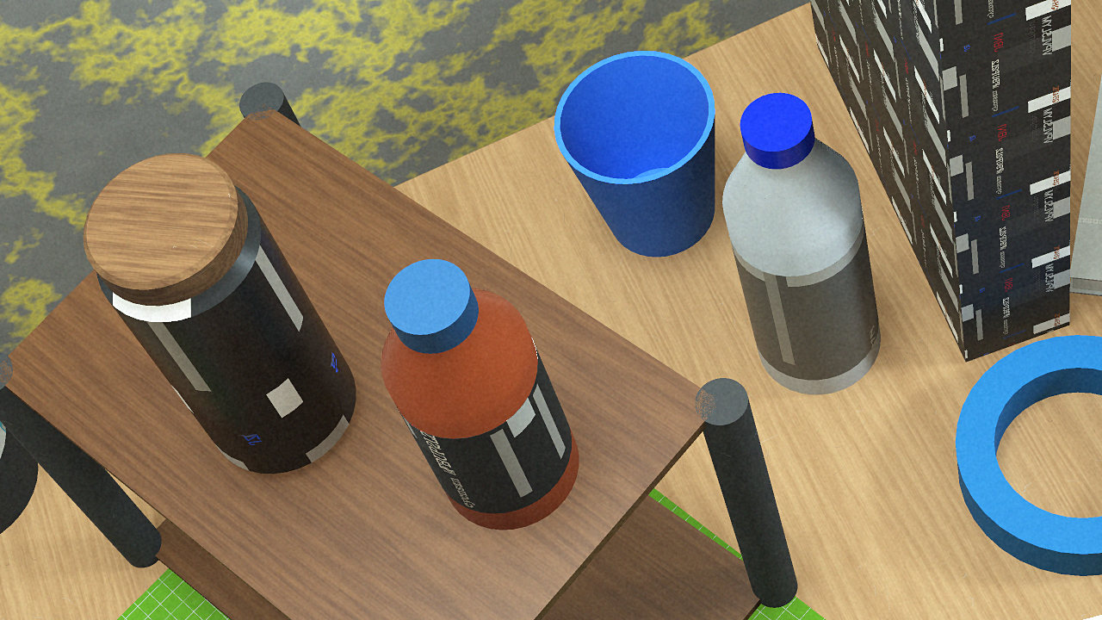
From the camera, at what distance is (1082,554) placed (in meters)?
0.927

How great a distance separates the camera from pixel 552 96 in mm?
1457

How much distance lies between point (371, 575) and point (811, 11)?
46.8 centimetres

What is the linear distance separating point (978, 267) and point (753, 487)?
0.162 m

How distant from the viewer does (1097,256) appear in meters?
1.011

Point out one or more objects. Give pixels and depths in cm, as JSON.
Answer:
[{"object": "bottle", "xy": [801, 251], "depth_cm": 91.1}]

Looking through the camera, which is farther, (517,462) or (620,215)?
(620,215)

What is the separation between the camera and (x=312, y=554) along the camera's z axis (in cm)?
82.4

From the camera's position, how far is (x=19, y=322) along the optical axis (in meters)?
1.439

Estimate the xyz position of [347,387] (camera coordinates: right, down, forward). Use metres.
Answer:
(-0.081, 0.031, 0.839)

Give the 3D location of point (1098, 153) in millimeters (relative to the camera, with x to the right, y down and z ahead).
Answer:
(269, -77, 1040)

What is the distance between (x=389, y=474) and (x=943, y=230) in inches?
11.06

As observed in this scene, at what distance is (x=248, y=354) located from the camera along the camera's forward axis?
0.767 meters

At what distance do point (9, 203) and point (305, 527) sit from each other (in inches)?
23.24

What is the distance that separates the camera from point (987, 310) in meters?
0.977

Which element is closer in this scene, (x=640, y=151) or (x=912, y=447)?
(x=912, y=447)

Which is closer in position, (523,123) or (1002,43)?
(1002,43)

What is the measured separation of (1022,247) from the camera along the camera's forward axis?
0.940 meters
